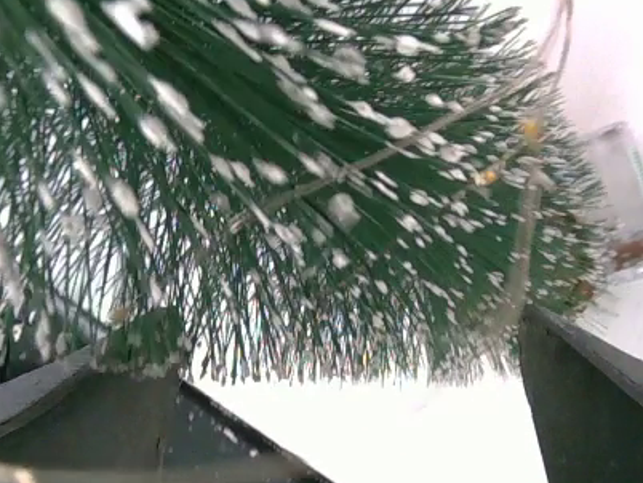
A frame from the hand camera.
Prompt: How far away does the spot at (635, 79) sit from the point where this was shot? Roughly is fine. Reply in plain English.
Response: Looking through the camera, the spot at (635, 79) is about 0.31 meters away.

Prompt: How far away does the spot at (459, 437) sit from the point where this was shot? Roughly is fine. Reply in plain English.
Response: Looking through the camera, the spot at (459, 437) is about 0.33 meters away.

Prompt: How far away does the spot at (338, 432) sit from the point where this was shot? Roughly is fine. Reply in plain English.
Response: Looking through the camera, the spot at (338, 432) is about 0.38 meters away.

Prompt: How far away does the spot at (544, 32) sit from the point where this was shot? Roughly is fine. Reply in plain English.
Response: Looking through the camera, the spot at (544, 32) is about 0.35 meters away.

Prompt: How far away does the spot at (639, 263) sit from the point where this was shot? Roughly is fine. Reply in plain English.
Response: Looking through the camera, the spot at (639, 263) is about 0.29 meters away.

Prompt: How far away does the spot at (51, 477) sit from the point where this was shot? Roughly is fine. Reply in plain English.
Response: Looking through the camera, the spot at (51, 477) is about 0.09 meters away.

Prompt: If you measured straight from the spot at (639, 263) to the spot at (338, 432) with a ruler, what would you get? Roughly is fine. Reply in plain English.
Response: The vector from the spot at (639, 263) to the spot at (338, 432) has a length of 0.20 meters.

Prompt: Find the real distance, not the image one, between the spot at (459, 437) and the spot at (635, 79). Roughly is fine. Reply in plain English.
Response: The vector from the spot at (459, 437) to the spot at (635, 79) has a length of 0.21 meters.

